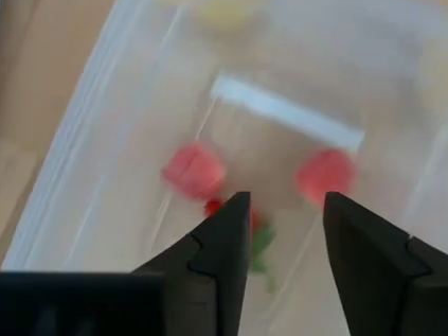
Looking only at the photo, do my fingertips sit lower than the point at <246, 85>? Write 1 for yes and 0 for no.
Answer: 1.
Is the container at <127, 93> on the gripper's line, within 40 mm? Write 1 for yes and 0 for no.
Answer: 0
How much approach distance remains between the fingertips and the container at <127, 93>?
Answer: The container at <127, 93> is 79 mm ahead.
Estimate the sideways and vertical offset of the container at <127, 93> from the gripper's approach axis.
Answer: It's 77 mm left and 22 mm up in the gripper's frame.
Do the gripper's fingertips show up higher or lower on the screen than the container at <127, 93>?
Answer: The gripper's fingertips are lower in the 2D image.
